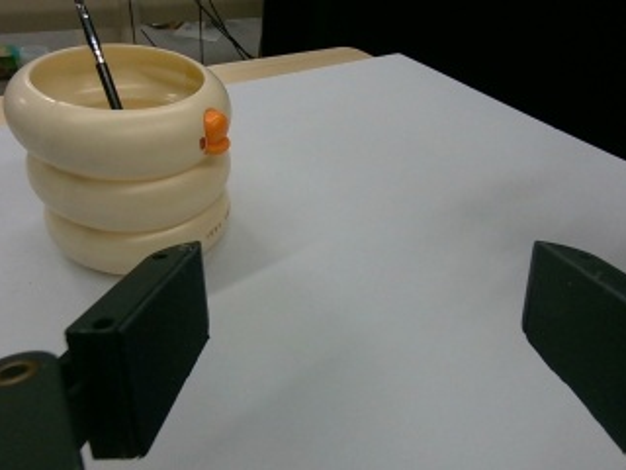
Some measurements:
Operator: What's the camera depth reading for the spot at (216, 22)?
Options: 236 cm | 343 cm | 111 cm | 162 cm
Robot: 162 cm
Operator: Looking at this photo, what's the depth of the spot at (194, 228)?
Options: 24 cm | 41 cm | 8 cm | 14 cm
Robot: 24 cm
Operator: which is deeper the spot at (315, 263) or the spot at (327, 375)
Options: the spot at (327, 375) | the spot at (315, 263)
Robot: the spot at (315, 263)
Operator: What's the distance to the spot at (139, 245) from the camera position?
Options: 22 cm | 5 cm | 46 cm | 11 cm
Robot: 22 cm
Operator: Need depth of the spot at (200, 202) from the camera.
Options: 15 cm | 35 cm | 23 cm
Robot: 23 cm
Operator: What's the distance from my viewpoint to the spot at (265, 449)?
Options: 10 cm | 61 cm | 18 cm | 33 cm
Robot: 18 cm
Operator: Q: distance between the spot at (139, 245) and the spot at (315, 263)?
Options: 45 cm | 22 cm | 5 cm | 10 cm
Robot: 10 cm
